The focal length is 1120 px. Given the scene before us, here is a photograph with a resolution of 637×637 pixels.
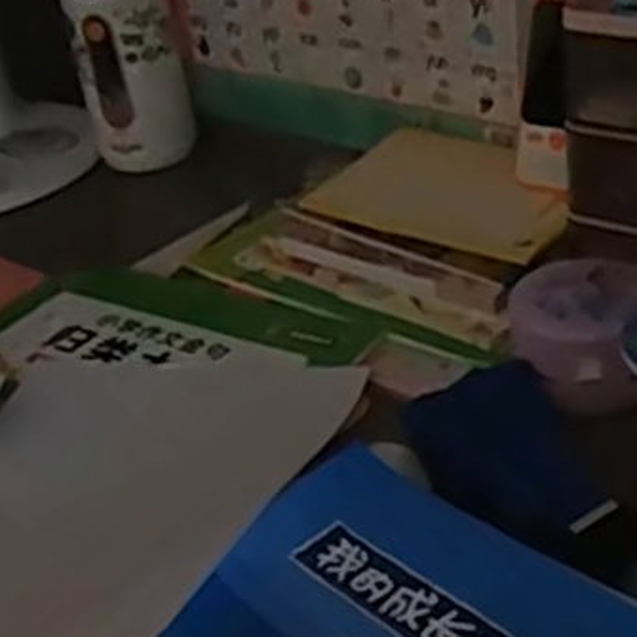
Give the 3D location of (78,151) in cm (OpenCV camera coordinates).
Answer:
(-20.9, -14.6, 99.7)

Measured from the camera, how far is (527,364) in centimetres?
59.5

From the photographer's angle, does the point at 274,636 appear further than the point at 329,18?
No

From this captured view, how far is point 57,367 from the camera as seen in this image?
2.287ft

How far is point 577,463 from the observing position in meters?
0.53

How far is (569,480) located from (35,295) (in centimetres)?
40.5

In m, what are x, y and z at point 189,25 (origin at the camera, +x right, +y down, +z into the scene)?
(-0.112, -0.255, 0.994)

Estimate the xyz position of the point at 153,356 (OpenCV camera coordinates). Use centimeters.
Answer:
(-10.1, 2.4, 69.1)

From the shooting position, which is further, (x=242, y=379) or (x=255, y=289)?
(x=255, y=289)

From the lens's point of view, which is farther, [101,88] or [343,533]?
[101,88]

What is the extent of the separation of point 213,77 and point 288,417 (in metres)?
0.45

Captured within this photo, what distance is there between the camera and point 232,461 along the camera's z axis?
0.66 meters

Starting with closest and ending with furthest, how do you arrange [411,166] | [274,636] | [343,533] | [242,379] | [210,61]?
[274,636] < [343,533] < [242,379] < [411,166] < [210,61]

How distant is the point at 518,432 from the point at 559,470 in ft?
0.13

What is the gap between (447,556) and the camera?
0.50m

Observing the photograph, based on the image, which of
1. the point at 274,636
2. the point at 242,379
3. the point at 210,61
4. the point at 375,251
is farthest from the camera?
the point at 210,61

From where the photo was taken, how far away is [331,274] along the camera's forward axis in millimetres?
740

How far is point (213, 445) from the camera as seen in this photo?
2.137 feet

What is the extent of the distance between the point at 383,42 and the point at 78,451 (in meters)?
0.39

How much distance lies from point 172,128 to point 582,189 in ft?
1.60

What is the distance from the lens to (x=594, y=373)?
569 millimetres

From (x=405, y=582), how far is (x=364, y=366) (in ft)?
0.76

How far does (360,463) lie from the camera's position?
0.53 metres
